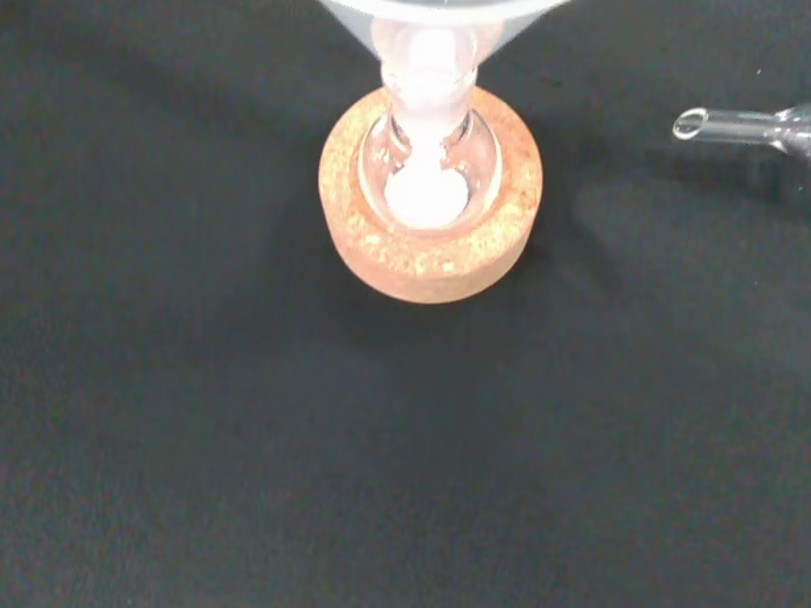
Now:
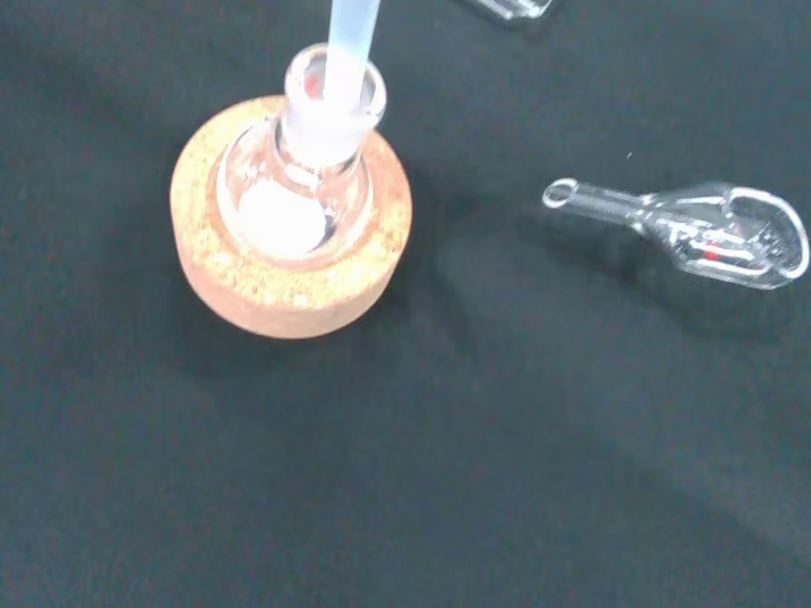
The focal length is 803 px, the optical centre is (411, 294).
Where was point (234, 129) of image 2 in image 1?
[366, 120]
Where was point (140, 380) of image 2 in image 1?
[318, 358]
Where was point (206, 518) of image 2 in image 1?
[394, 474]
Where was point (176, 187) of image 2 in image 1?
[322, 182]
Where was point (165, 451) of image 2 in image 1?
[349, 419]
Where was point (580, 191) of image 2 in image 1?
[712, 118]
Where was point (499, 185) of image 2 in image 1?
[625, 126]
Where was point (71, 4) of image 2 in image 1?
[205, 29]
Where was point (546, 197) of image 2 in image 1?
[676, 130]
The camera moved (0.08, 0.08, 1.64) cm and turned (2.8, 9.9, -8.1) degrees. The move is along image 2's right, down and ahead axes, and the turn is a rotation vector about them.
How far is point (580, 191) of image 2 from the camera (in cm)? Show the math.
Match in image 1: (712, 118)
Lens distortion: small
Without the rotation = (712, 118) rotated by (-2.8, -9.9, 8.1) degrees = (578, 198)
Shift in y = 198 − 191 = 7 px, too small to triangulate
Depth by eye ≈ 31.1 cm
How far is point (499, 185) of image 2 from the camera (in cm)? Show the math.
Match in image 1: (625, 126)
Lens distortion: small
Without the rotation = (625, 126) rotated by (-2.8, -9.9, 8.1) degrees = (499, 192)
Shift in y = 192 − 185 = 7 px, too small to triangulate
Depth by eye ≈ 32.2 cm
